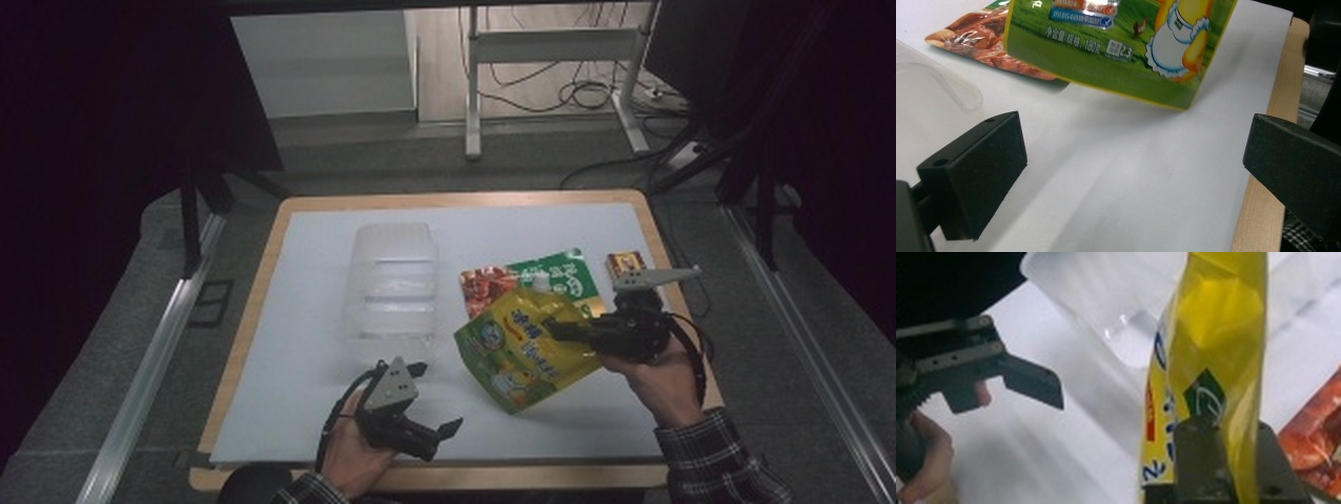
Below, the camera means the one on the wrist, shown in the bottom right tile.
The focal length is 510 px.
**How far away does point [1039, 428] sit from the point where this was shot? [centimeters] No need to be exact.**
39 cm.

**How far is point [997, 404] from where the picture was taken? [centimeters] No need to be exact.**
44 cm.

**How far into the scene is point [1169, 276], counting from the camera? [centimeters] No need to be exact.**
43 cm.

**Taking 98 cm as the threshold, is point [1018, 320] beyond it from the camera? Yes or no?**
No.

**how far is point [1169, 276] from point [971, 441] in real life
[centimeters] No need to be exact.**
21 cm.

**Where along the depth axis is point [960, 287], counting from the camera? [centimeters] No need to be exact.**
107 cm.

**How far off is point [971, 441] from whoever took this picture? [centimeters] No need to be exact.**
42 cm.

